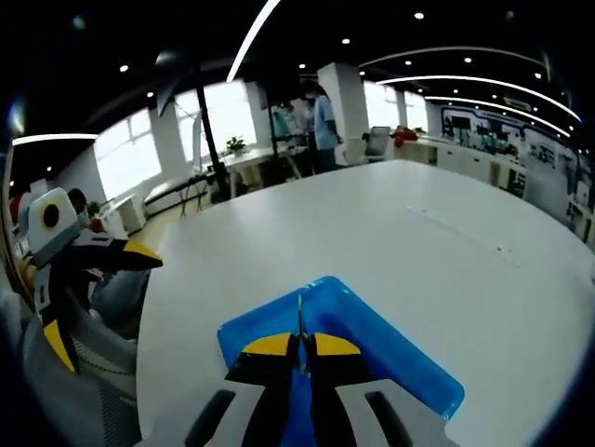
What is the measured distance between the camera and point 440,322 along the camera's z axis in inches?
6.54

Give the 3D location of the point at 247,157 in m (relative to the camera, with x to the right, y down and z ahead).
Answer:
(-0.601, -0.915, 2.075)

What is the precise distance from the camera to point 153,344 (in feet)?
0.595

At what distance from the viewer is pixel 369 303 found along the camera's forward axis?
21.6 centimetres

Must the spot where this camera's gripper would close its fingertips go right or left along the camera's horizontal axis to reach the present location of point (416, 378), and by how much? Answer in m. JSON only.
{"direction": "right", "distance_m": 0.085}

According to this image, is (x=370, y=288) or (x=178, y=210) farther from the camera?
(x=178, y=210)

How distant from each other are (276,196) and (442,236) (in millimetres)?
464

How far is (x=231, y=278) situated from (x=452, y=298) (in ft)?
1.042

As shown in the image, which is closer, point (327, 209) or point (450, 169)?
point (327, 209)

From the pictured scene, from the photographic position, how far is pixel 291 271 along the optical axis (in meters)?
0.288

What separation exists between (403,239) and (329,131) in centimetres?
185.3

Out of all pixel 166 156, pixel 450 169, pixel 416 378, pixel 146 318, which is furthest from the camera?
pixel 166 156

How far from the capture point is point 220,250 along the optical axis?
1.201 ft

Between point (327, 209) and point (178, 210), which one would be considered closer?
point (327, 209)

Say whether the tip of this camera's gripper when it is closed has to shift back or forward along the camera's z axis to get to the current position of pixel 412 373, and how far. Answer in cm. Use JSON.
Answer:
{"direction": "back", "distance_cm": 1.9}

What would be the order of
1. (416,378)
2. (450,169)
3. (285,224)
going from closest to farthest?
(416,378), (285,224), (450,169)

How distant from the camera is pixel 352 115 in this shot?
3267mm

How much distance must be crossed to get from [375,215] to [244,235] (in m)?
0.282

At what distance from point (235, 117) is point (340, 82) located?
223.9 cm

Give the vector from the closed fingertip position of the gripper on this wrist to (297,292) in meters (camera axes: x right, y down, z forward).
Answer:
(-0.007, -0.010, 0.055)

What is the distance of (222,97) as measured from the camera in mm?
3078

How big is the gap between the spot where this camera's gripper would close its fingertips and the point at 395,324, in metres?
0.120

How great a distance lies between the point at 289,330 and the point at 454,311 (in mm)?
196

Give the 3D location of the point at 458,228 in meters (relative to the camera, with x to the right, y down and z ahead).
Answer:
(0.328, -0.019, 0.311)

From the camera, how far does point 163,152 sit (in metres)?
3.083

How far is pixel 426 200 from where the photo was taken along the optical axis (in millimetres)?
440

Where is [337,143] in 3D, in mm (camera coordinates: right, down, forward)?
(392, -998, 1905)
